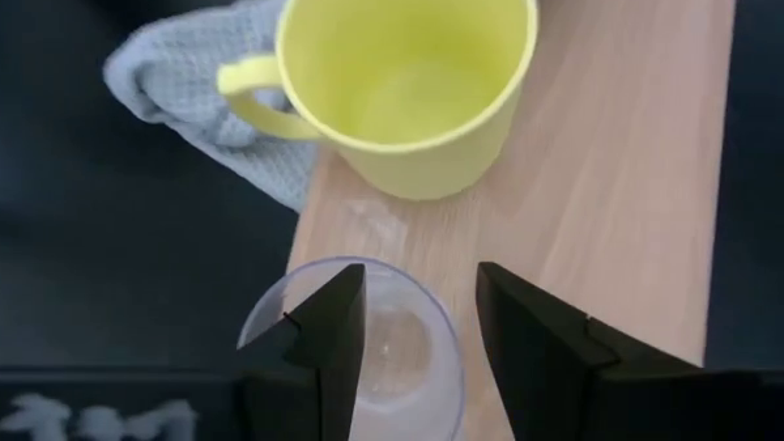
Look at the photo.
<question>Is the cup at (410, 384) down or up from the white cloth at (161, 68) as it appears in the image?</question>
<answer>Down</answer>
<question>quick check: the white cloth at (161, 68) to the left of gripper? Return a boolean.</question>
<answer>True</answer>
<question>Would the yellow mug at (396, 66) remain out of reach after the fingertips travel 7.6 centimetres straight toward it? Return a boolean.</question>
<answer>True</answer>
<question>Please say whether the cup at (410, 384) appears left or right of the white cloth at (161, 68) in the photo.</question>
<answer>Right</answer>
